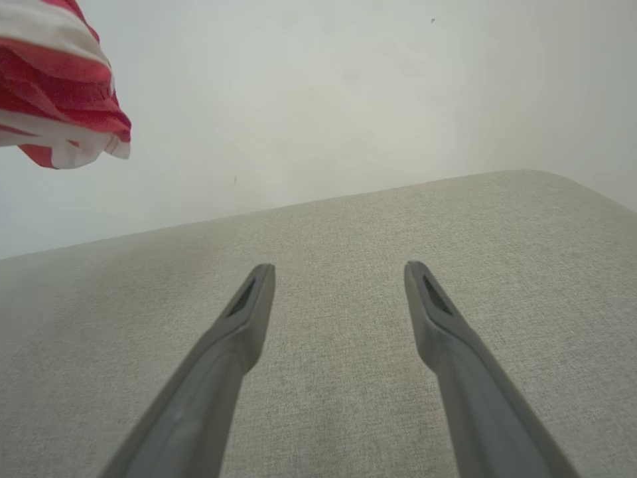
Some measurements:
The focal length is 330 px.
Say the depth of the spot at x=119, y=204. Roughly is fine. roughly 65 cm
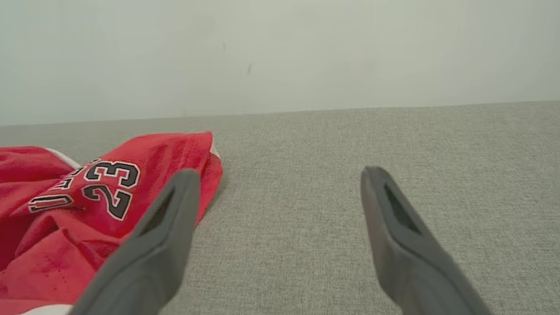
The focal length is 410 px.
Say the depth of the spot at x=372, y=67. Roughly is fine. roughly 59 cm
